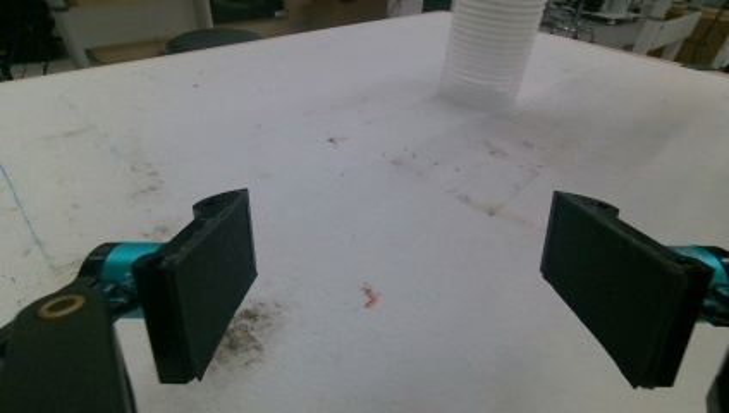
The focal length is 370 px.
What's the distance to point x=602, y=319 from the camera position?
0.07 metres
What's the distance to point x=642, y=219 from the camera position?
0.22 metres
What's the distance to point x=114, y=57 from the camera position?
1.34 metres
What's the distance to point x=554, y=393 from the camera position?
0.13 metres
